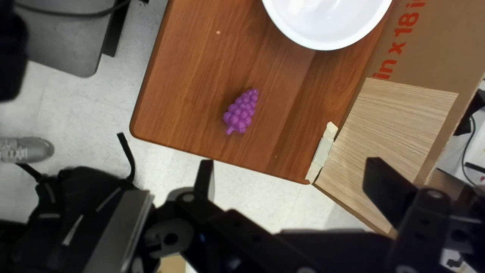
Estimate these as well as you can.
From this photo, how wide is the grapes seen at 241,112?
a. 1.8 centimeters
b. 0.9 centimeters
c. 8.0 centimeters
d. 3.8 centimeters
d.
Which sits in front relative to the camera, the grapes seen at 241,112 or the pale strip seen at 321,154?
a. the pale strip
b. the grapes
b.
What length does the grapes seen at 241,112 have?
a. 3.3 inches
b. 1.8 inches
a.
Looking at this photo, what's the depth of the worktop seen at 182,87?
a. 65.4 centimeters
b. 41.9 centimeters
b.
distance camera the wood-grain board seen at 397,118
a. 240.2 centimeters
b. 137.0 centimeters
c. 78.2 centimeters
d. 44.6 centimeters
d.
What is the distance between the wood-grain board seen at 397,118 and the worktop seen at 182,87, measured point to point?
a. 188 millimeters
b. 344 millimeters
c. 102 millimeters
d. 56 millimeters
b.
